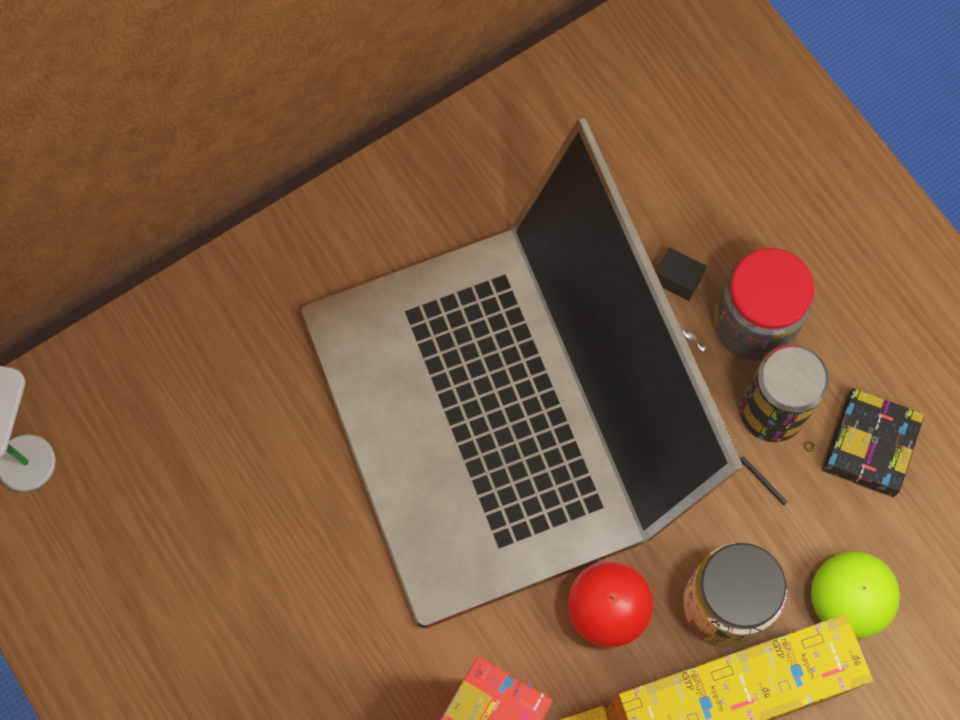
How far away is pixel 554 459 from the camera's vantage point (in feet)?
5.01

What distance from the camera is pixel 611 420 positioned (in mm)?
1501

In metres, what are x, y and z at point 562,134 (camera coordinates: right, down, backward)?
(0.088, -0.241, -1.648)

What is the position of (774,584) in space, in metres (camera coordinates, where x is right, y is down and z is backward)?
(0.265, 0.202, -1.385)

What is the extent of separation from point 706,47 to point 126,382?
0.71 meters

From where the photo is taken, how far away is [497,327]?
1.57 meters

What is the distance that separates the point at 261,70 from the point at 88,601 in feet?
1.77

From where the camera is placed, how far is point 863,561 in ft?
4.72

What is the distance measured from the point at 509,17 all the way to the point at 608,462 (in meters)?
0.50

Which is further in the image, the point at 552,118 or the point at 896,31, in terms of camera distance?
the point at 896,31

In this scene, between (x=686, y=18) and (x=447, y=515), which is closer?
(x=447, y=515)

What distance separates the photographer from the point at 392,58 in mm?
1590

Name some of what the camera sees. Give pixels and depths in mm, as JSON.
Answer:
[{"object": "box", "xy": [756, 680], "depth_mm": 1310}, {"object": "jar", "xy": [735, 594], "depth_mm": 1383}]

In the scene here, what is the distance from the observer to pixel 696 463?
4.499ft

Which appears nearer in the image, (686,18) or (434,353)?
(434,353)

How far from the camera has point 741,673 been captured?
1.31 meters

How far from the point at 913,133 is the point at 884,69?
12.7 cm

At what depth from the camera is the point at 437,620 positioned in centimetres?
148.3
